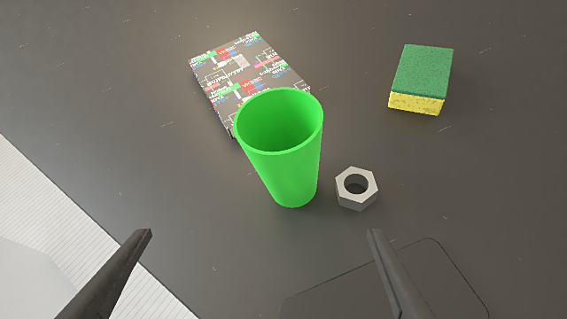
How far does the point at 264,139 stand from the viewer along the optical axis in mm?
293

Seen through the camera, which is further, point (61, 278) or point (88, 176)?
point (61, 278)

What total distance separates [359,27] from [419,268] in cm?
39.7

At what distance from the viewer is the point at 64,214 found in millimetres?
1464

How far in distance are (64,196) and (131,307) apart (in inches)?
30.69

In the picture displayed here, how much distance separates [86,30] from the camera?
24.85 inches

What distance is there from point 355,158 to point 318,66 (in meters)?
0.179

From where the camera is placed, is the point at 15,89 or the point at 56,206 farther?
the point at 56,206

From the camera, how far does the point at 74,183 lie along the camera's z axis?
0.380 metres

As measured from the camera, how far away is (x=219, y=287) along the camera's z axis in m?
0.277

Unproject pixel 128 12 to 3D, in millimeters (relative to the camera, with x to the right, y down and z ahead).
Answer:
(-347, -329, 651)

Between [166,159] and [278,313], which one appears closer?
[278,313]

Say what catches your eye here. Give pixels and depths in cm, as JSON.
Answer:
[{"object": "book", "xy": [242, 74], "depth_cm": 42.7}, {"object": "nut", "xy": [358, 179], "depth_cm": 31.2}, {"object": "cup", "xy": [279, 131], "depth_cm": 29.6}, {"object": "sponge", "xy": [422, 79], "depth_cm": 35.2}, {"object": "phone", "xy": [370, 295], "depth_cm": 24.7}]

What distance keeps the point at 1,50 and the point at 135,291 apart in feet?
3.138

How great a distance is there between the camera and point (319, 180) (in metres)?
0.329

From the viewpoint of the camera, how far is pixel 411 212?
0.960 ft

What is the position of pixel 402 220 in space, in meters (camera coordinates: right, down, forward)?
(0.119, 0.061, 0.289)

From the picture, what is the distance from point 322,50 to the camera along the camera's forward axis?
1.537ft
